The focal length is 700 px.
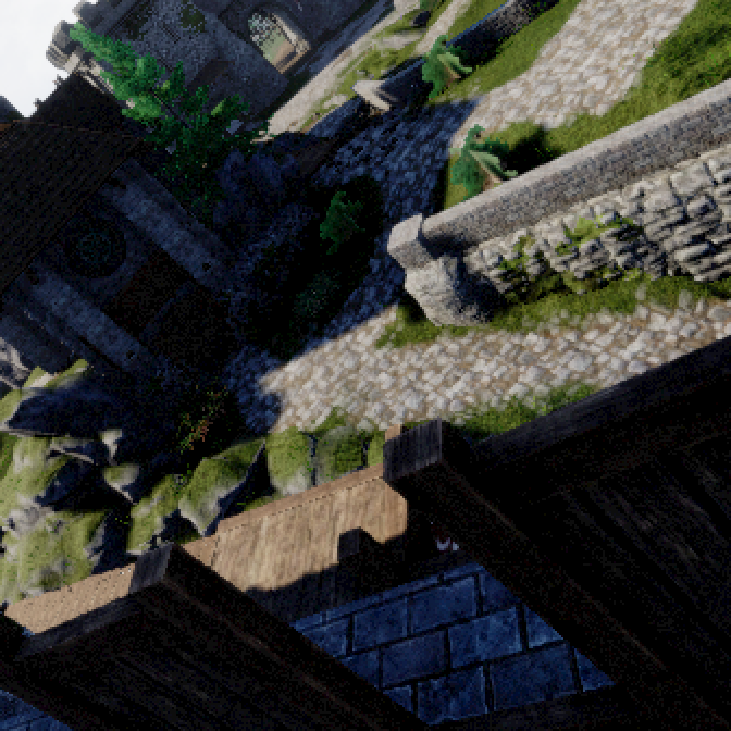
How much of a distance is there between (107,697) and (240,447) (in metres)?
18.3

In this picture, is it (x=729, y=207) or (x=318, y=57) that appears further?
(x=318, y=57)

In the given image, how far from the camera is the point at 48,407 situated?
21627 millimetres

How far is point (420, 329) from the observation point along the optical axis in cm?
1966

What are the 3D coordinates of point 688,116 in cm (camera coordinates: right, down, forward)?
(618, -491, 1407)

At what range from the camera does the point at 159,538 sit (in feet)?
68.5

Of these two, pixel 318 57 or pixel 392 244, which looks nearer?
pixel 392 244

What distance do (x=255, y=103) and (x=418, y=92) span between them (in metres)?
38.9

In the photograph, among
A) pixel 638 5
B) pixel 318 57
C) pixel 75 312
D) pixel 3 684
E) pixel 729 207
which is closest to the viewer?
pixel 3 684

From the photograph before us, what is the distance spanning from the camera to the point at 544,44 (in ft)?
64.8

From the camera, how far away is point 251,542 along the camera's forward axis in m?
11.8

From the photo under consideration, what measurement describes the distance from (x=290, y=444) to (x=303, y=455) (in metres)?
0.73

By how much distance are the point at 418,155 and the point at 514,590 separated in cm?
2065

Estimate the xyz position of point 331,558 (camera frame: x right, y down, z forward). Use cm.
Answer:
(-56, 262, 1045)

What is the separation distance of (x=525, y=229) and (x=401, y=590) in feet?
47.2

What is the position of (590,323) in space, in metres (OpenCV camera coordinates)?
(5.10, -1.13, 17.37)

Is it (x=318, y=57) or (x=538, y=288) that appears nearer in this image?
(x=538, y=288)

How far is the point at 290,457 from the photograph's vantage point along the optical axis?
19.3m

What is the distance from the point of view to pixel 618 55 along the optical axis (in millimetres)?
16815

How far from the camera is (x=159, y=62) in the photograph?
2133 inches

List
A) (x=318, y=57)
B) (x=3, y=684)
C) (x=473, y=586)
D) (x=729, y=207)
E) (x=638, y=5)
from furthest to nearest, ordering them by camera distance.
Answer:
(x=318, y=57), (x=638, y=5), (x=729, y=207), (x=473, y=586), (x=3, y=684)

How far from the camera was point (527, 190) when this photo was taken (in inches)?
638

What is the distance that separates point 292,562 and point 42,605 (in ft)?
25.9
